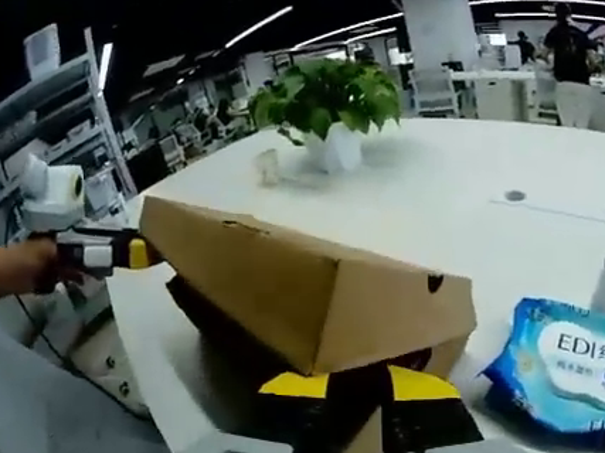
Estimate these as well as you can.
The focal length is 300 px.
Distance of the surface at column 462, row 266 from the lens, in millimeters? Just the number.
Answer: 331
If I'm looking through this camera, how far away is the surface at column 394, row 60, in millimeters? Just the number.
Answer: 5083
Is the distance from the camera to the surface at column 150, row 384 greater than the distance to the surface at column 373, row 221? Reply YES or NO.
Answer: NO
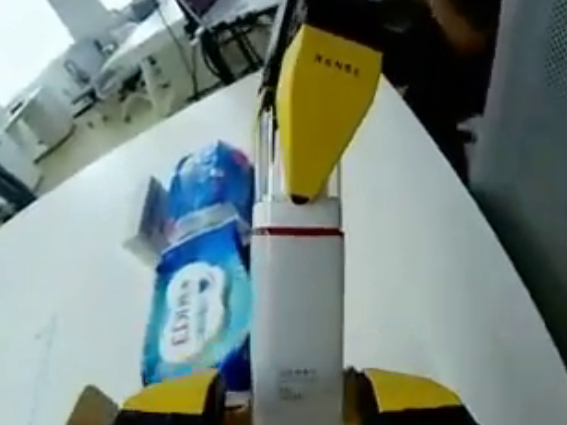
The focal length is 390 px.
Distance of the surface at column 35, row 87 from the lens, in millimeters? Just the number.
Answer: 4189
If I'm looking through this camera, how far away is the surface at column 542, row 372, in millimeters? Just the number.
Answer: 205
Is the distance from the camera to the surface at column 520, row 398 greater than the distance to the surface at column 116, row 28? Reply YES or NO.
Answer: NO
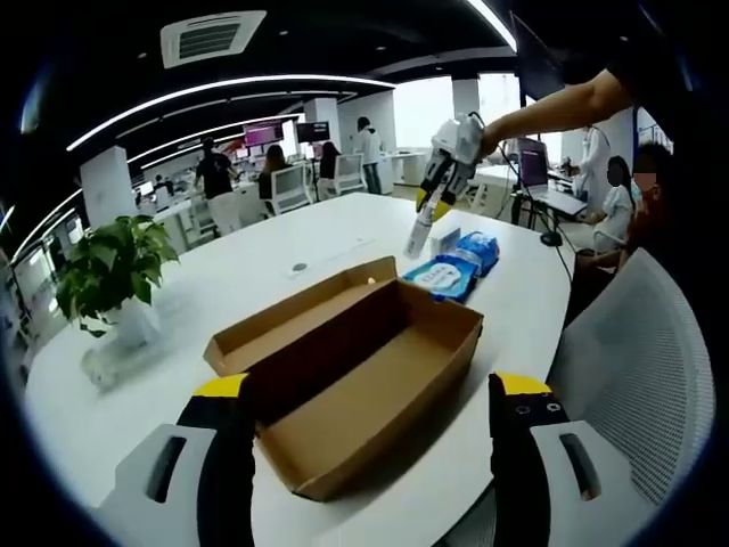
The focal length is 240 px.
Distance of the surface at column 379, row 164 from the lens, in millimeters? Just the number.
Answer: 4070
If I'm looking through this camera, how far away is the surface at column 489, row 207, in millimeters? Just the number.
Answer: 2561
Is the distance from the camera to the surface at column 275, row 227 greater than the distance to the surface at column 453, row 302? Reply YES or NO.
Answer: YES
